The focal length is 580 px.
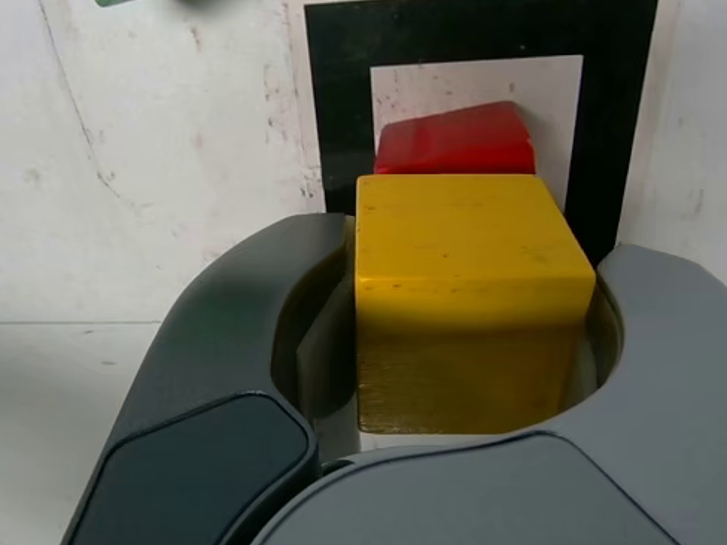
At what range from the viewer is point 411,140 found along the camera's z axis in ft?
0.526

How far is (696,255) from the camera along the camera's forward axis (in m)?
0.200

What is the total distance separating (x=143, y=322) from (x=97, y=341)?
2.5 centimetres

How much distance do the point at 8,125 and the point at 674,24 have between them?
0.679ft

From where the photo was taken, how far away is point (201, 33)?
0.173 metres

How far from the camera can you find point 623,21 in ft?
0.543

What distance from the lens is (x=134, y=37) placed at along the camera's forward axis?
6.87 inches

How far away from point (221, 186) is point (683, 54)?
145mm

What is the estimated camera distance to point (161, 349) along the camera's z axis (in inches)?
3.34

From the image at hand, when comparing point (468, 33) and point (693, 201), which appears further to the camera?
point (693, 201)

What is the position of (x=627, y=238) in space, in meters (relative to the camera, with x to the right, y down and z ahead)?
(0.088, -0.011, 0.198)

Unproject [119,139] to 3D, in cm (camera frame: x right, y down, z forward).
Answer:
(-8.1, -4.4, 19.1)

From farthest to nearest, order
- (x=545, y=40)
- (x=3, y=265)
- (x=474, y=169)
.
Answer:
1. (x=3, y=265)
2. (x=545, y=40)
3. (x=474, y=169)

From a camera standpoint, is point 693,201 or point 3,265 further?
point 3,265

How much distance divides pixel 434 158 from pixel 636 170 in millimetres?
80

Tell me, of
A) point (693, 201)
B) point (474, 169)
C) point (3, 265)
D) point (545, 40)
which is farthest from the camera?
point (3, 265)

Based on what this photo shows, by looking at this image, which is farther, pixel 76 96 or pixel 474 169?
pixel 76 96

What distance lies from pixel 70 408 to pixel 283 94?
0.179m

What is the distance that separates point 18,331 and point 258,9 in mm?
167

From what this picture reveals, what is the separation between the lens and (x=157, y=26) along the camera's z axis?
172 millimetres

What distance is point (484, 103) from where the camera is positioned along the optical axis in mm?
179

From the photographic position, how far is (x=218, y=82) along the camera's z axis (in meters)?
0.180

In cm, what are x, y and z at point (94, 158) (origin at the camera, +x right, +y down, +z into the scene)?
(-9.2, -3.9, 19.5)
